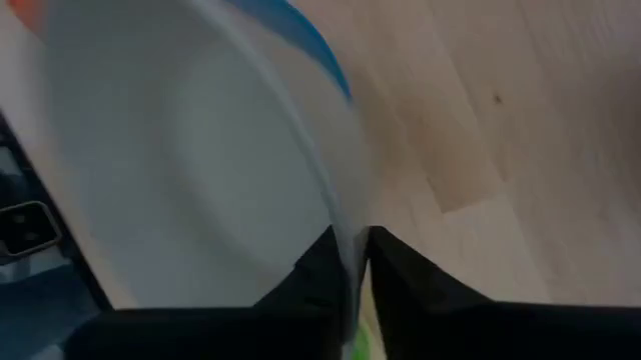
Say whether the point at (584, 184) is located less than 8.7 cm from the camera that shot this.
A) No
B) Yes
A) No
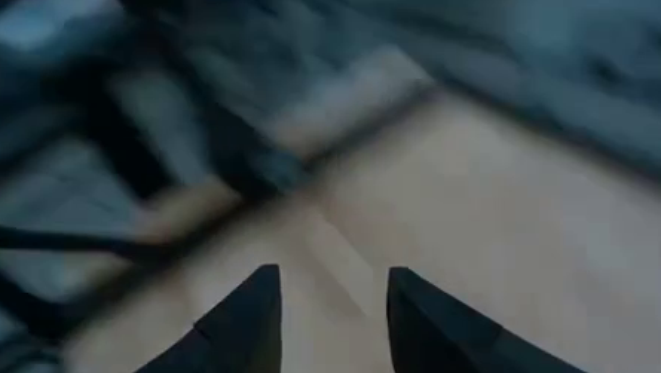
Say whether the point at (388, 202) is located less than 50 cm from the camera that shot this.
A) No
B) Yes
A) No
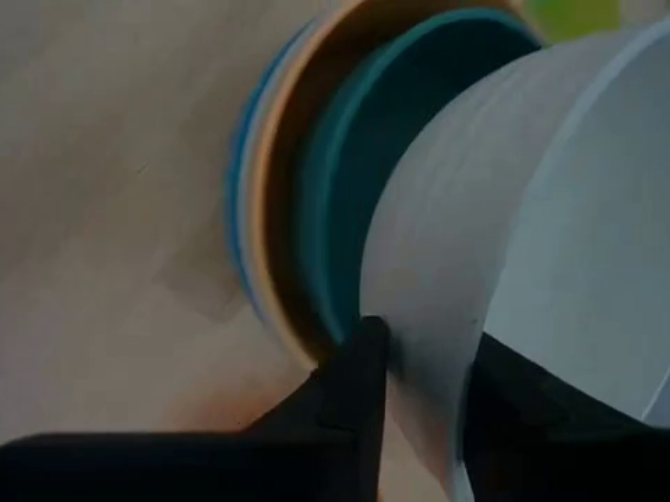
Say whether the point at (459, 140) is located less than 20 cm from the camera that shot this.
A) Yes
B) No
A) Yes
